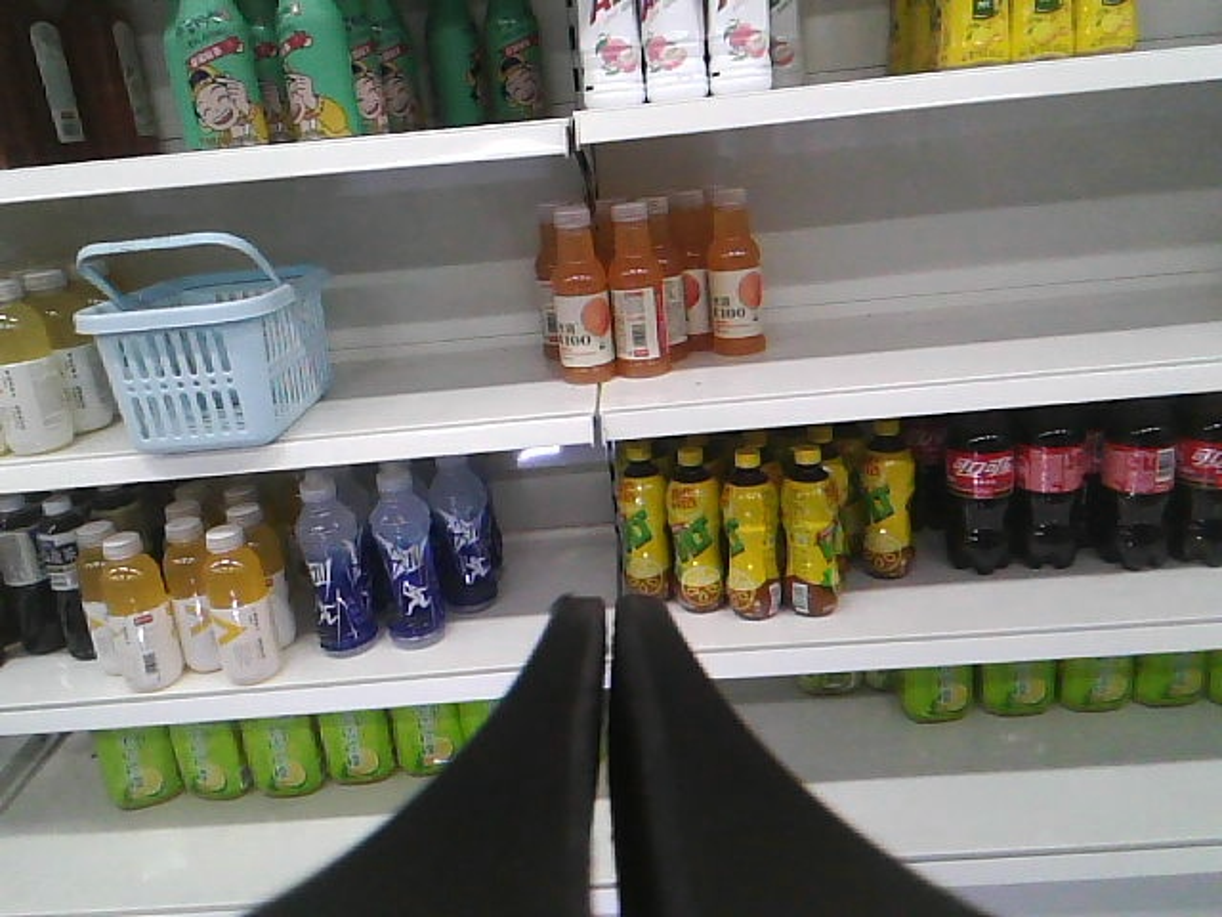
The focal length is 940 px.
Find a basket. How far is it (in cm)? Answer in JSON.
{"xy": [209, 342], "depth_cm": 93.2}
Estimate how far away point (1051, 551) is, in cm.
115.9
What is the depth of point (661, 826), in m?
0.07
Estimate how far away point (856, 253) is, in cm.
127.2
